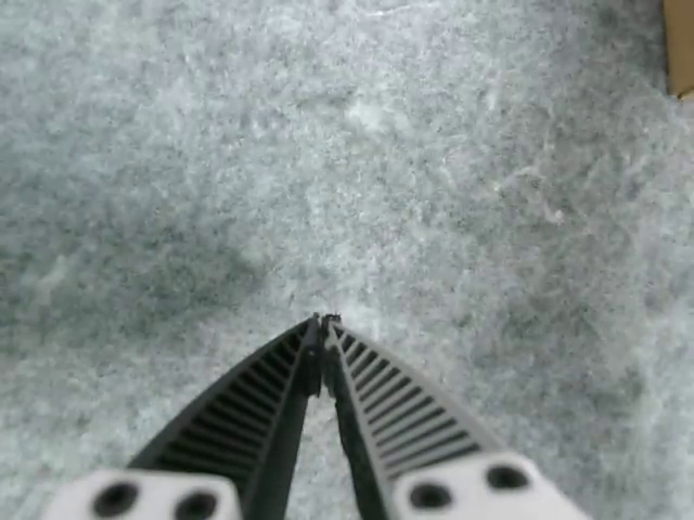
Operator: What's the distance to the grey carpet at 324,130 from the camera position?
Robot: 163mm
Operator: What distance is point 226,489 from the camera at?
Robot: 72mm
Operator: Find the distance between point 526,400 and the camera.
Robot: 165mm
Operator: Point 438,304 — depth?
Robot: 164mm
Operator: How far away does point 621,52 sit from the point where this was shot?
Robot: 187mm
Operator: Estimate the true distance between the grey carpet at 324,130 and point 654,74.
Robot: 131mm
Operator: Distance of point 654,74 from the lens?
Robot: 188mm
